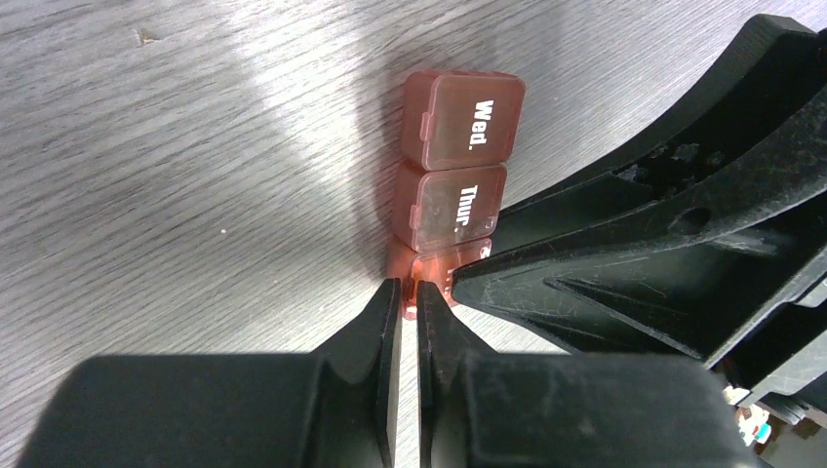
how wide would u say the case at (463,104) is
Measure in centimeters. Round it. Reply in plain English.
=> Best guess: 4 centimetres.
